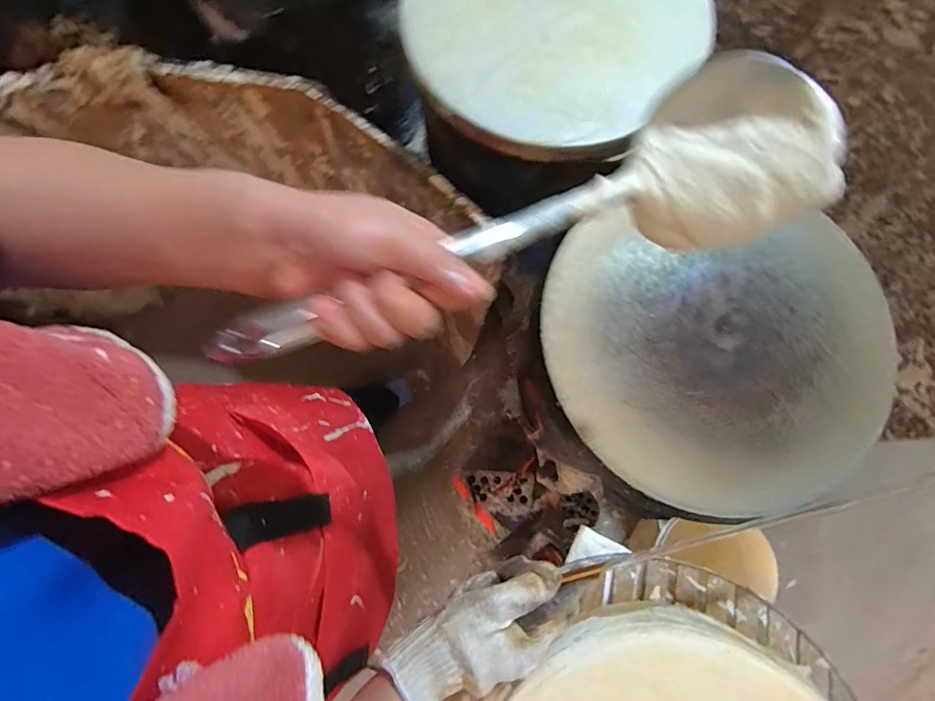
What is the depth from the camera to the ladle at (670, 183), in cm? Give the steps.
Opposite edges: (210, 357), (821, 87)
Actual size across the line of sight ≈ 36.9 cm
Size in pixels = sqrt((821 - 210)^2 + (357 - 87)^2) = 668 px
Focal length ≈ 480 px
Distance from the camera = focal length * actual size / size in pixels = 480 * 36.9 / 668 = 26.5 cm
